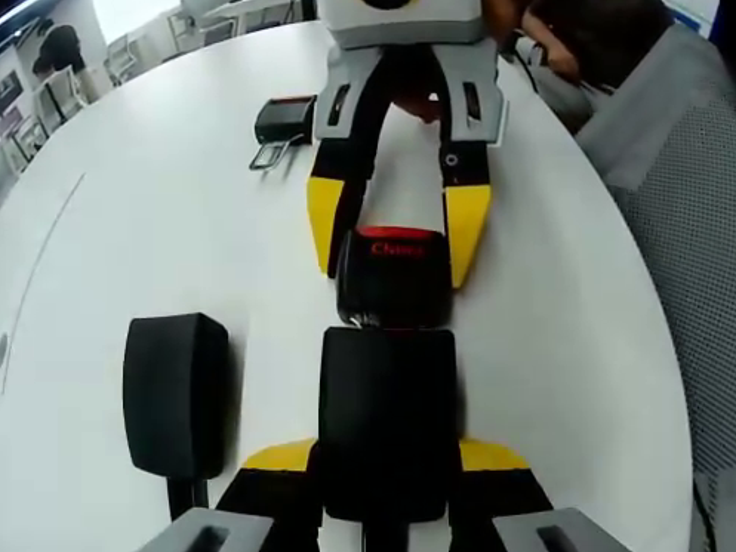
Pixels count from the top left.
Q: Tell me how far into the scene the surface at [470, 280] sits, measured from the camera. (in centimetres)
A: I'd estimate 15.7 cm.
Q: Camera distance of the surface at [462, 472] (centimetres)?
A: About 7.5 cm.
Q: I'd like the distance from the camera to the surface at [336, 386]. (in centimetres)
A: Around 10.3 cm.
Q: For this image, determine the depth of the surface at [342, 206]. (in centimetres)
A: Estimated at 15.1 cm.
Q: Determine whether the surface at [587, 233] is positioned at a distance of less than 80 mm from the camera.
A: no
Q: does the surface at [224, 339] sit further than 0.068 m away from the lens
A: yes
